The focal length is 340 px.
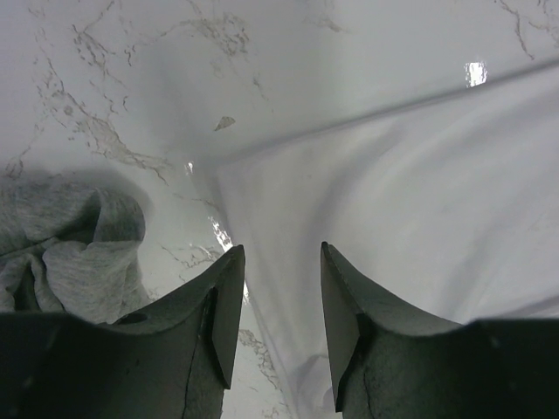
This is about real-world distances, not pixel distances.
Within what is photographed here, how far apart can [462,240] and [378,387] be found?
206mm

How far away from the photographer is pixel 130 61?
16.9 centimetres

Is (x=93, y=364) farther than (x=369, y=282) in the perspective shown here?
No

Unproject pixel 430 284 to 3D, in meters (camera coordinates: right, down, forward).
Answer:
(0.104, 0.052, 0.244)

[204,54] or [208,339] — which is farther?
[204,54]

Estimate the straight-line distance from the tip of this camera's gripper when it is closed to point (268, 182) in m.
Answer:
0.062

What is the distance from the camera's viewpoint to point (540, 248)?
0.249 meters

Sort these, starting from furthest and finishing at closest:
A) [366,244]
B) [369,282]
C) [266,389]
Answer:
[266,389], [366,244], [369,282]

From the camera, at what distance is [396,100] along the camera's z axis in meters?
0.196

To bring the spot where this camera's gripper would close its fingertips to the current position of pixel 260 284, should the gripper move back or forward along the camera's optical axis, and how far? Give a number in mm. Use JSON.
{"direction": "forward", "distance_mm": 73}

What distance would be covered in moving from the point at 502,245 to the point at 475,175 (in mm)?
62

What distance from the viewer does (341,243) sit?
22.2cm

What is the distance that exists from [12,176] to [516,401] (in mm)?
223

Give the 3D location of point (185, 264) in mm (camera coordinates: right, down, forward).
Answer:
(-61, 32, 209)

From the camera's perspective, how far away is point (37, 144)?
6.86 inches

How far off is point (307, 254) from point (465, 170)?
0.115 metres

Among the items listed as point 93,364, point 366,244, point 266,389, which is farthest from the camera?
point 266,389

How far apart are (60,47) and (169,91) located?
5.2 centimetres

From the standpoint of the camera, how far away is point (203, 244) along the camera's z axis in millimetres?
207

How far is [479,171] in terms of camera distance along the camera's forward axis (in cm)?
22.0

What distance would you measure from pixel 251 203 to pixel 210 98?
0.063 meters

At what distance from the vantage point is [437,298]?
25.0 centimetres

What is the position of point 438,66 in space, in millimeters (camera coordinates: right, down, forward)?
(87, -82, 193)

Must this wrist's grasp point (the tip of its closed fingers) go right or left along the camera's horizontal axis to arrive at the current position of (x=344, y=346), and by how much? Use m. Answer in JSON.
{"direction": "right", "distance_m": 0.018}

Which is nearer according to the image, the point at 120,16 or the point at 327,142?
the point at 120,16

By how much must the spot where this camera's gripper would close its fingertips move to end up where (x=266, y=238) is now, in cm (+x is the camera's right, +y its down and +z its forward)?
(-0.9, -0.1, 6.3)

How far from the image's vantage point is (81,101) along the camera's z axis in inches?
6.74
